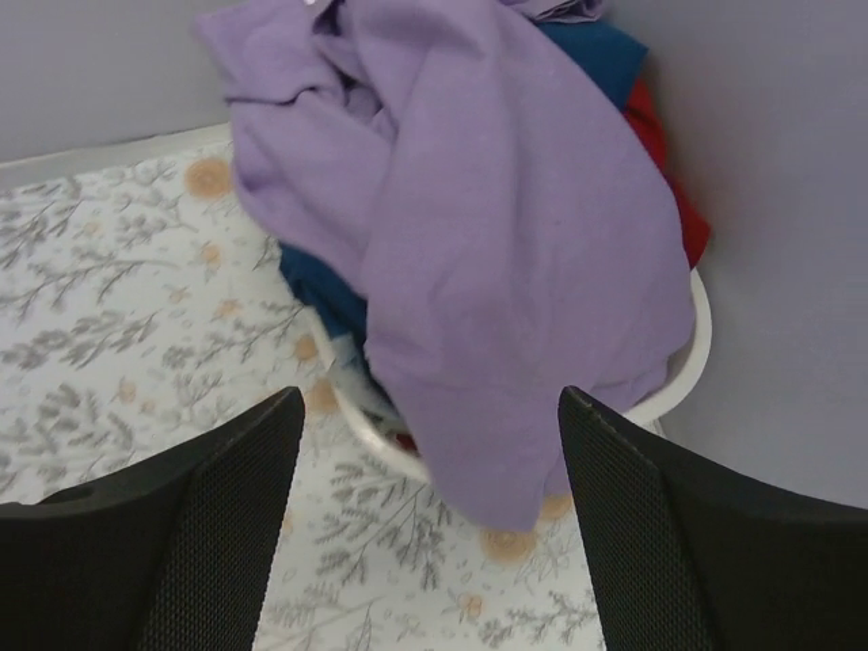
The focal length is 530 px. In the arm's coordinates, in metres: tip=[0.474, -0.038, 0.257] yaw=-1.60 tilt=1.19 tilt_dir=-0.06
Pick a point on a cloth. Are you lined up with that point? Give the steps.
Cloth: at (414, 149)
Going straight down, the gripper lands at: (413, 446)
Gap right in the picture ≈ -0.005 m
Gap up in the picture ≈ 0.123 m
Picture right, in the arm's axes = (cos(yaw), sin(yaw)) = (cos(-1.60), sin(-1.60)) = (-0.029, -1.000)
Picture up, in the arm's axes = (-sin(yaw), cos(yaw)) = (1.000, -0.029)
Move = gap right × picture right + gap up × picture up = -0.005 × (-0.029, -1.000) + 0.123 × (1.000, -0.029) = (0.123, 0.001) m
Goal = tip + move = (0.474, -0.038) + (0.123, 0.001) = (0.597, -0.037) m
Distance to move = √(0.123² + 0.001²) = 0.123 m
Lined up (within 0.02 m)? 0.123 ≥ 0.02, so no
